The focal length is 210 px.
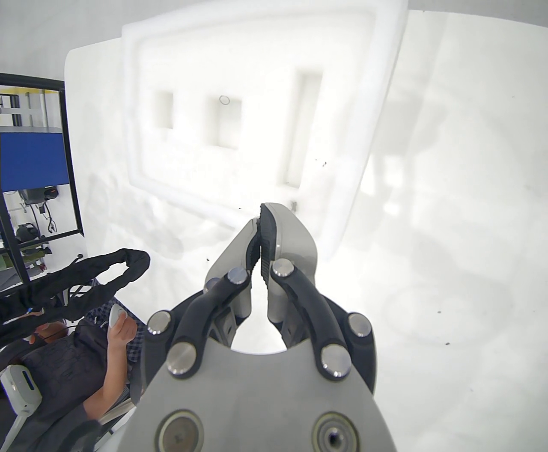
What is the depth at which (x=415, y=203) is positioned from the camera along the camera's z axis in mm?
169

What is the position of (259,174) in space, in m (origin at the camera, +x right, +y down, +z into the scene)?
(-0.007, -0.042, 0.199)

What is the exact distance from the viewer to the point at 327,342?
0.060 metres

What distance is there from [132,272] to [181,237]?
3.40 inches

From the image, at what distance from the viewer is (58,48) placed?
1.545m

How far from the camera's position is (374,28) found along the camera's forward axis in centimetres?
12.2

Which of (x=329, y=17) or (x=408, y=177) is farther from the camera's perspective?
(x=408, y=177)

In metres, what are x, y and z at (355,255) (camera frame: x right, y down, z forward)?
(0.091, 0.039, 0.206)

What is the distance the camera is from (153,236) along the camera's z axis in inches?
15.01

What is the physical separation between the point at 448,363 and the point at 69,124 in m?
0.776

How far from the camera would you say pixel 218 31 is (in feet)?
0.563

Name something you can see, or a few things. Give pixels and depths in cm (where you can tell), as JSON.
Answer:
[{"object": "foam tray", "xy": [131, 128], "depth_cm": 26.9}, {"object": "small ring", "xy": [224, 100]}]

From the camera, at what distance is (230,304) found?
7.6 cm

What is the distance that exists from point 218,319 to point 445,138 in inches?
7.83

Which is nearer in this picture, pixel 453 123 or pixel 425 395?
pixel 453 123

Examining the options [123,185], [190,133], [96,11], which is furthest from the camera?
[96,11]

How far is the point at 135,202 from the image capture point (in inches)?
14.95

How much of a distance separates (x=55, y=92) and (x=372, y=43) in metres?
2.862
